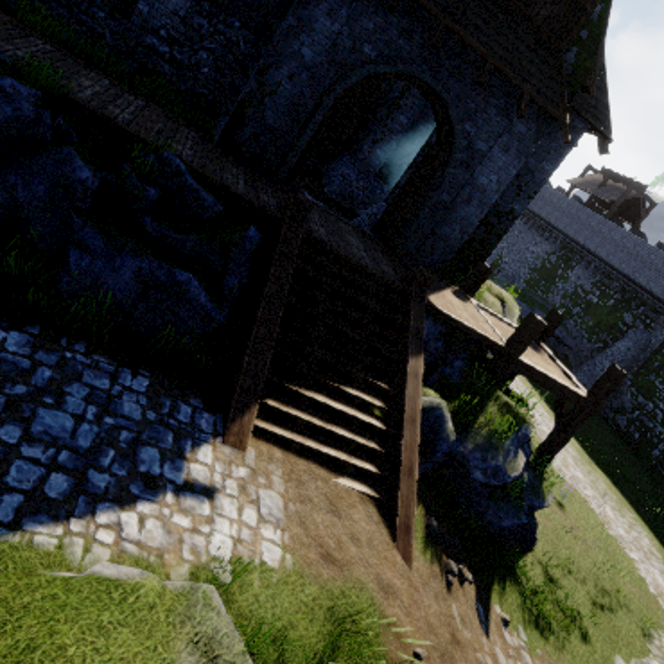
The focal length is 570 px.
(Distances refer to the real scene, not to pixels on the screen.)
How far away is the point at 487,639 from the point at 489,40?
11.5 m

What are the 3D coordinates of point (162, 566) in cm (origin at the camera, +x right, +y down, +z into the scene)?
(-162, 224, 593)

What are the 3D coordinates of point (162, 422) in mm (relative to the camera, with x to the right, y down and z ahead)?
(-2118, 1103, 7565)

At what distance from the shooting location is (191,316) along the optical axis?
886 centimetres

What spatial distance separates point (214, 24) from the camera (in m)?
13.6

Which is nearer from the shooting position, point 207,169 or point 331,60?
point 207,169

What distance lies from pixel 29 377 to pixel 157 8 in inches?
407

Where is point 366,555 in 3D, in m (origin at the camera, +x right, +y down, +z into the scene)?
(0.51, 3.01, 8.16)

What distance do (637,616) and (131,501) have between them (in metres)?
14.9

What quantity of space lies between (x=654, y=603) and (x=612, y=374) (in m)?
7.66

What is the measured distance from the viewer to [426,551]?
375 inches

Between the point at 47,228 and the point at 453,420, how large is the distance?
7.75 meters

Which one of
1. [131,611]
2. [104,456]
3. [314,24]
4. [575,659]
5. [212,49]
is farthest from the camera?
[212,49]

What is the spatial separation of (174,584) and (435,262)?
34.8ft

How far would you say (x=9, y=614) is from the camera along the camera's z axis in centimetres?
456

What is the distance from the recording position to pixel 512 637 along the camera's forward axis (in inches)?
451

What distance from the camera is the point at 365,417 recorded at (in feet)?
31.9

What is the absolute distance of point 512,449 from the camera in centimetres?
1167

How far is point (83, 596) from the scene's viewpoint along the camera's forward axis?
16.3 feet

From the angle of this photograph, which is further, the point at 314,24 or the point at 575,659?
the point at 575,659

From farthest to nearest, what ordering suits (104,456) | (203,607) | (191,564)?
(104,456), (191,564), (203,607)

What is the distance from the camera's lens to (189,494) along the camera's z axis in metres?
6.87
